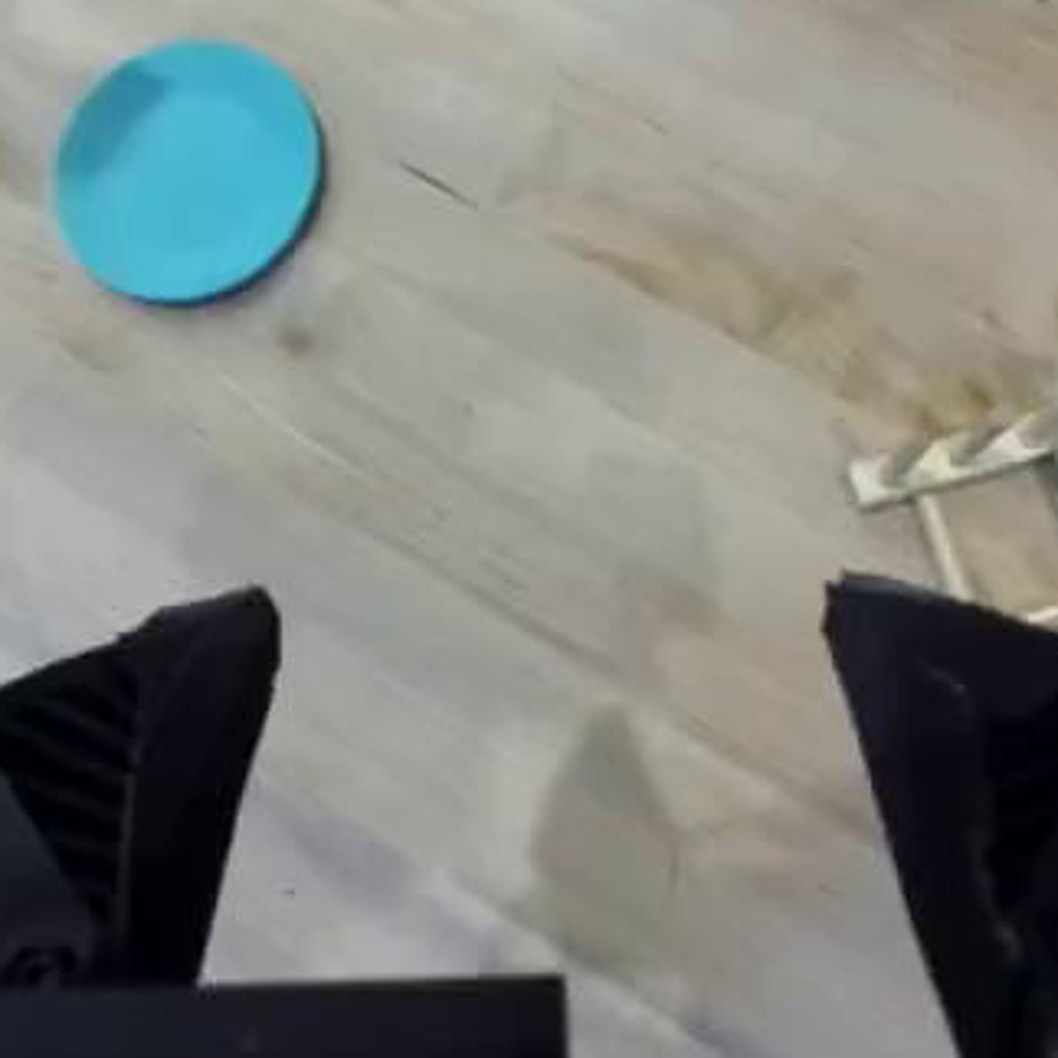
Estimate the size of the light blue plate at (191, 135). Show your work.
True span ≈ 11.4 cm
Edge pixels: (57, 171), (319, 171)
Span in pixels = 319 − 57 = 262 px
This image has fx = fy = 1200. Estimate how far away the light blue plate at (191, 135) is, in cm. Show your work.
Depth = focal length × true span / span in pixels = 1200 × 11.4 / 262 = 52.2 cm
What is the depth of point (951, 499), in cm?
43.3
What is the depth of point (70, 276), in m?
0.50
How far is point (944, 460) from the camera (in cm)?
42.1
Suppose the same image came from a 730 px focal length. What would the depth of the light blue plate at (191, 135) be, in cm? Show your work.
Depth = focal length × true span / span in pixels = 730 × 11.4 / 262 = 31.8 cm
